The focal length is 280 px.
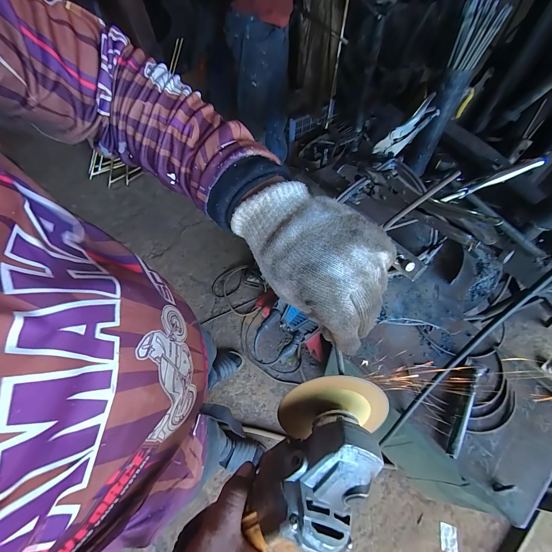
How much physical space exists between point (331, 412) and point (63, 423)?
0.193 m

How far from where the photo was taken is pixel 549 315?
1328 millimetres

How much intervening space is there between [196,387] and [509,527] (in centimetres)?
127.2

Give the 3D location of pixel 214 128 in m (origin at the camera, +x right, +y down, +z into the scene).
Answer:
(-0.051, -0.123, 0.232)

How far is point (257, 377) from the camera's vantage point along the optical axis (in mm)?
1182

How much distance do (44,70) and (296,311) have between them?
77.5 centimetres

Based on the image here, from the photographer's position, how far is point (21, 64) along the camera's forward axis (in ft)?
0.601

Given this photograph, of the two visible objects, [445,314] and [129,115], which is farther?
[445,314]

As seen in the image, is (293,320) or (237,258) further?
(237,258)

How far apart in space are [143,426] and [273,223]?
19.7 cm

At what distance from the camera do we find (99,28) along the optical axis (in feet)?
0.722

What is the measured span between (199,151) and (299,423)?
0.253 metres

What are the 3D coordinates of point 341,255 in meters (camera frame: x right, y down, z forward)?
(0.044, -0.014, 0.189)

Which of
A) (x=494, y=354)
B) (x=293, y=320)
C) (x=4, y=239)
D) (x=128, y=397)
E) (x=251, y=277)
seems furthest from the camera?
(x=251, y=277)

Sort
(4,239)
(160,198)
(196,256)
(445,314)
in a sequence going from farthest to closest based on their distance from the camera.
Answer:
(160,198), (196,256), (445,314), (4,239)

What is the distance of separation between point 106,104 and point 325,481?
344 millimetres

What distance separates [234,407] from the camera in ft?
3.649

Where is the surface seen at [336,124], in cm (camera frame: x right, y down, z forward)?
(43.1, -108.7, 199.1)

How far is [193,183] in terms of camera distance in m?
0.233

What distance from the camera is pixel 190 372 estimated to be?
28.7cm

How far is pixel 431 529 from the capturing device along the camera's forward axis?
92.3 centimetres

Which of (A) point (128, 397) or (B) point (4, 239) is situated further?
(A) point (128, 397)

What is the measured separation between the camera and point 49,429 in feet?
0.550
